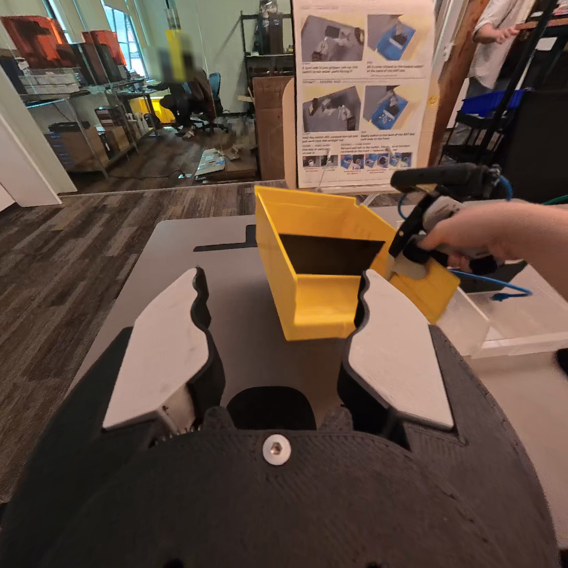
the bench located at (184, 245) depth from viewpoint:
0.644 m
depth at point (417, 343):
0.079 m
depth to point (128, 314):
0.473 m
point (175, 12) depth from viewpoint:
4.752 m
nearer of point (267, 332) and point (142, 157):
Point (267, 332)
